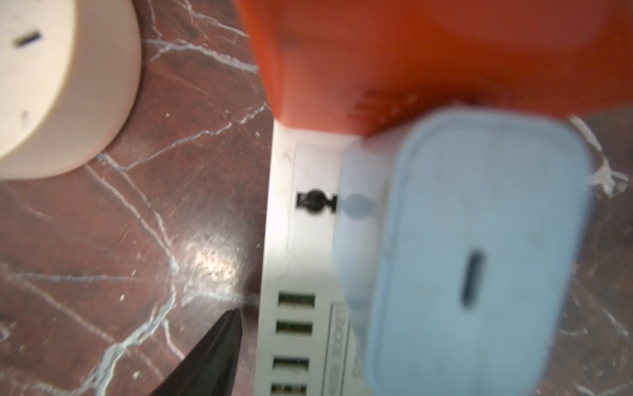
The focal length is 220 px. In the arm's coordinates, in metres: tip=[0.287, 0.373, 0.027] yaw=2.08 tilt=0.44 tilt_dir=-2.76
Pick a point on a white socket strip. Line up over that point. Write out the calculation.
White socket strip: pixel (308, 362)
Spot straight below the gripper: (312, 322)
Offset right in the picture ≈ -0.002 m
Offset up in the picture ≈ -0.005 m
Picture right, in the arm's axes = (cos(yaw), sin(yaw)) = (cos(2.08), sin(2.08)) = (-0.487, 0.873)
Picture up, in the arm's axes = (-sin(yaw), cos(yaw)) = (-0.873, -0.487)
Move = offset right × picture right + offset up × picture up = -0.002 × (-0.487, 0.873) + (-0.005) × (-0.873, -0.487) = (0.005, 0.001) m
Target = tip + move = (0.287, 0.373) + (0.005, 0.001) = (0.292, 0.374) m
Length of the move = √(0.005² + 0.001²) = 0.005 m
Lined up before the move (within 0.02 m)? 0.005 < 0.02, so yes
